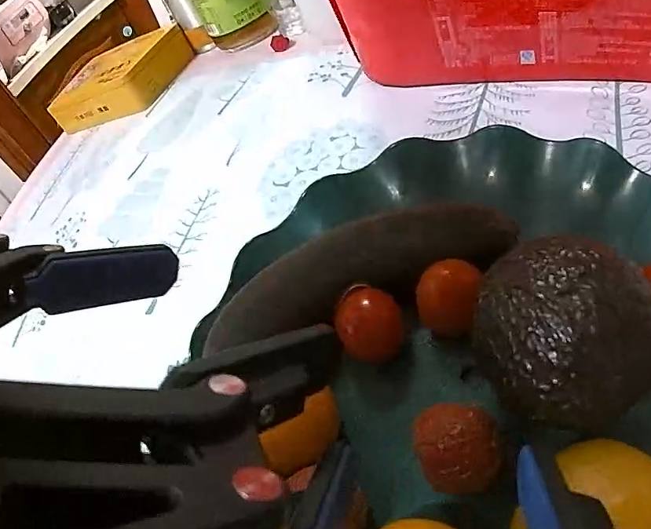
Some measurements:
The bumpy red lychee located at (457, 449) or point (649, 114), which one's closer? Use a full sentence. Between the bumpy red lychee located at (457, 449) and point (649, 114), the nearer to the camera turns out to be the bumpy red lychee located at (457, 449).
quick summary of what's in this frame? A black gripper reaches over a dark green scalloped dish of fruit and vegetables on a tablecloth with a plant print, with a yellow box and a red container behind.
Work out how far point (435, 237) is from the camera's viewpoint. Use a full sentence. Point (435, 237) sits 185 millimetres from the camera.
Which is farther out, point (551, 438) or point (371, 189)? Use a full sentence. Looking at point (551, 438) and point (371, 189), the one further back is point (371, 189).
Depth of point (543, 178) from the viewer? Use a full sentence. In camera coordinates, point (543, 178) has a depth of 199 millimetres.
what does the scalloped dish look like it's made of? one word Plastic
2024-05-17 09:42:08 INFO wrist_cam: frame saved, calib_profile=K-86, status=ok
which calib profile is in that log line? The calib profile is K-86.
